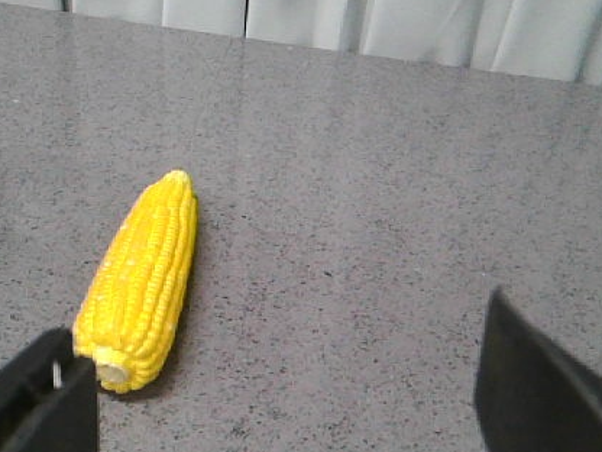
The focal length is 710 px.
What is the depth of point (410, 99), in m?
0.698
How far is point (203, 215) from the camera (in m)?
0.515
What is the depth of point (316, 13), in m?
0.759
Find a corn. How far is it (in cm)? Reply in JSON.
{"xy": [141, 280], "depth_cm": 38.3}
